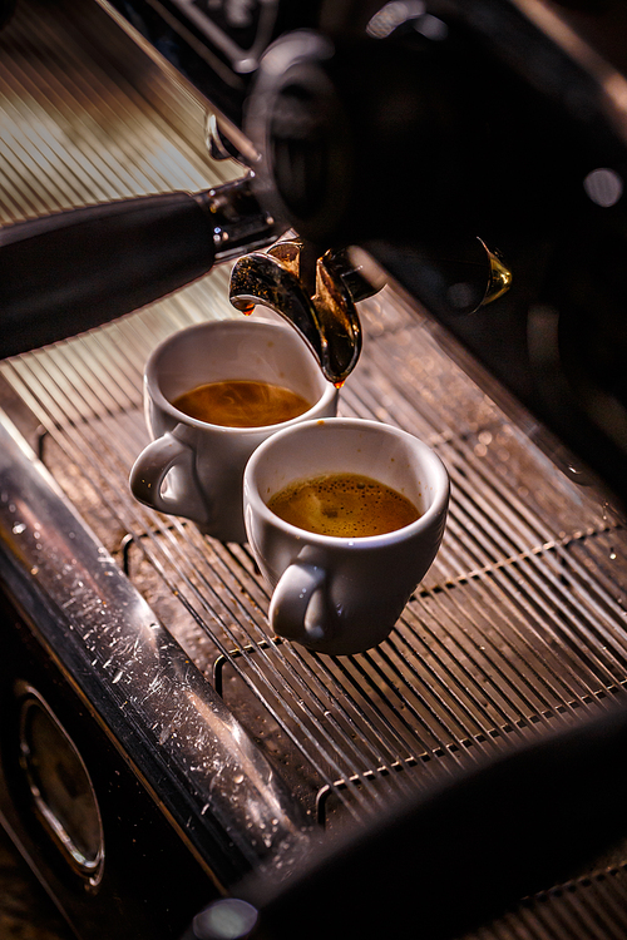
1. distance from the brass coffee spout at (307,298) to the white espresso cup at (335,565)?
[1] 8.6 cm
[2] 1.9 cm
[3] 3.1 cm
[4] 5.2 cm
1
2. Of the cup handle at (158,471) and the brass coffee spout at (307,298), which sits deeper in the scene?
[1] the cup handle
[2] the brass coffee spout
1
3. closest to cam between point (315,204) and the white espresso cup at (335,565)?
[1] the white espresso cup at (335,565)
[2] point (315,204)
2
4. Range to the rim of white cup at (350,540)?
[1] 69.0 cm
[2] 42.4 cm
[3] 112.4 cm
2
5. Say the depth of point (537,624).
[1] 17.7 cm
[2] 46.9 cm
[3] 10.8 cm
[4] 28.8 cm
2
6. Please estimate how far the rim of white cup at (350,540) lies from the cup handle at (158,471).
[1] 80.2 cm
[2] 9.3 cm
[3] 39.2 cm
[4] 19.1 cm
2
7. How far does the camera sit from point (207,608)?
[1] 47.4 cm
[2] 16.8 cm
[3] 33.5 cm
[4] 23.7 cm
1
